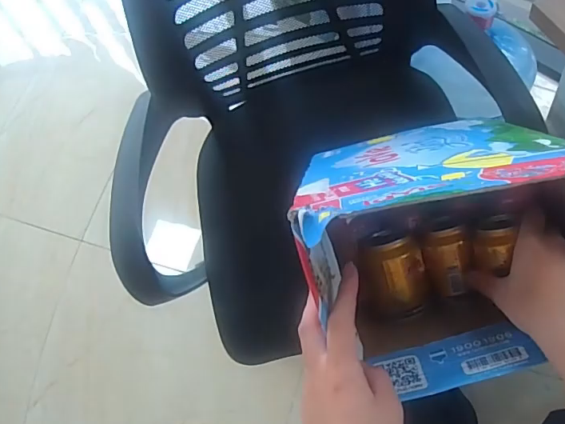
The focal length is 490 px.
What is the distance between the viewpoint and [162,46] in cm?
71.3

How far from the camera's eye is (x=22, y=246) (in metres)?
1.493

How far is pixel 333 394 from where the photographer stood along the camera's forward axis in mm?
346

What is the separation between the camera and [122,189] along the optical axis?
0.688m

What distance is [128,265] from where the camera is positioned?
0.664 metres

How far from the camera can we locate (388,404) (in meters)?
0.355

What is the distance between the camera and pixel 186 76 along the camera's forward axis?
2.467ft

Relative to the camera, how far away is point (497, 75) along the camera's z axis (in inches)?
23.33

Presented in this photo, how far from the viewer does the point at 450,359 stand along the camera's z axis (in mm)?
403

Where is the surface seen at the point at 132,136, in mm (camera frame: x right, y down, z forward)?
(-238, -122, 735)

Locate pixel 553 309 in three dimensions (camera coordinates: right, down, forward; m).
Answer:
(0.218, 0.075, 0.348)
